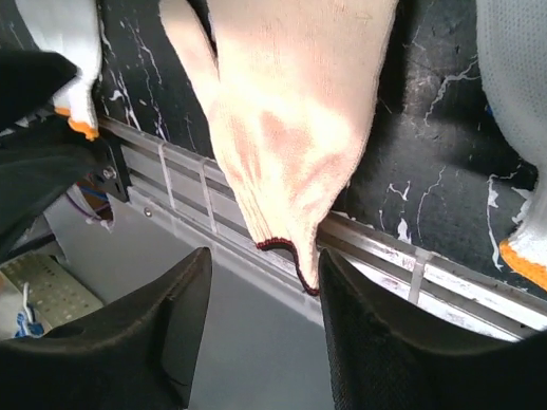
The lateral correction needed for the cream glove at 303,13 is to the right.
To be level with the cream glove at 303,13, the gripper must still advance 9 centimetres.
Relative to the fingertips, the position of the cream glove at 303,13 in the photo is higher.
